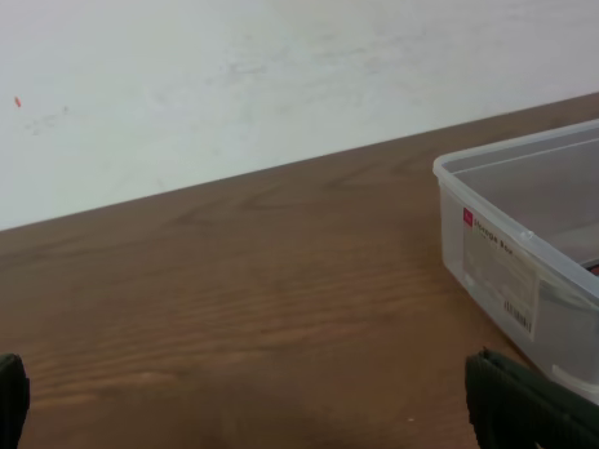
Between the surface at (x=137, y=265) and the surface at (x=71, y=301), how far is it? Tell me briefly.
Straight line: 76 mm.

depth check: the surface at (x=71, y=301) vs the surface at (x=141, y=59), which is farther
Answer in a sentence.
The surface at (x=141, y=59) is further.

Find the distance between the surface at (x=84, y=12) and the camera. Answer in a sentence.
The surface at (x=84, y=12) sits about 462 mm away.

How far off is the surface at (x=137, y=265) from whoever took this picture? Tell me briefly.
Roughly 450 mm from the viewpoint.

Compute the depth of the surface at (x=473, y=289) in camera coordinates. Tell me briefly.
Depth: 332 mm.

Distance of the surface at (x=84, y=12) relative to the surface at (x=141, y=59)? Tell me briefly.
~79 mm

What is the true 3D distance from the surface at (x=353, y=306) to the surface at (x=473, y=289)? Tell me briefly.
Roughly 93 mm in a straight line.

